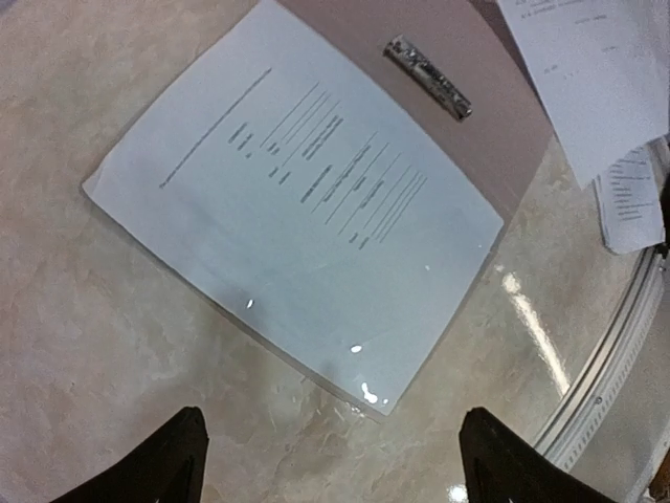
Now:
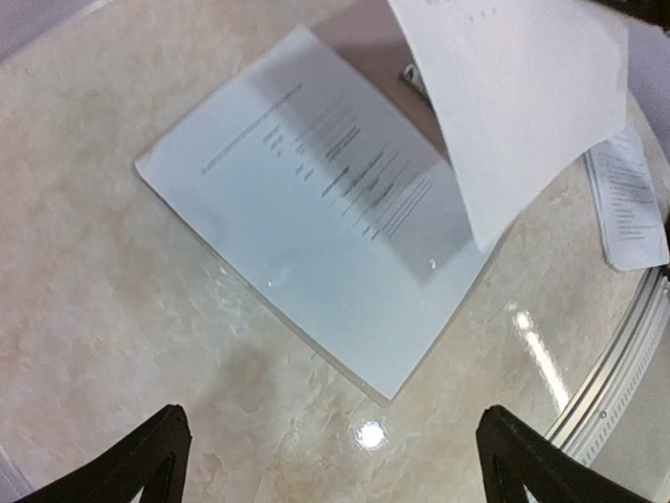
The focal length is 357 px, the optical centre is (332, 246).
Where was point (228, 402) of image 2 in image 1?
[218, 436]
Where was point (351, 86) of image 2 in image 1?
[329, 66]
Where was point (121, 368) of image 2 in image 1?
[102, 411]
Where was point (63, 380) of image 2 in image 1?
[45, 427]
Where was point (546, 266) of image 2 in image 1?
[546, 257]
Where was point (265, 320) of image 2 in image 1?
[248, 348]
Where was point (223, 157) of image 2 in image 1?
[184, 165]
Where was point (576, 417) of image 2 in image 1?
[572, 406]
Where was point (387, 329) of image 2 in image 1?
[381, 344]
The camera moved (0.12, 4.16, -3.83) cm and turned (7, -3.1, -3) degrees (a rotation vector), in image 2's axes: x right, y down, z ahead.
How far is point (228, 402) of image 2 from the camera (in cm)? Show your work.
In image 1: (218, 436)
Lens distortion: too large to triangulate
Depth by eye ≈ 25.8 cm
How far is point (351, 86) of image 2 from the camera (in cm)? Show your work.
In image 1: (329, 66)
Lens distortion: too large to triangulate
Depth by eye ≈ 33.1 cm
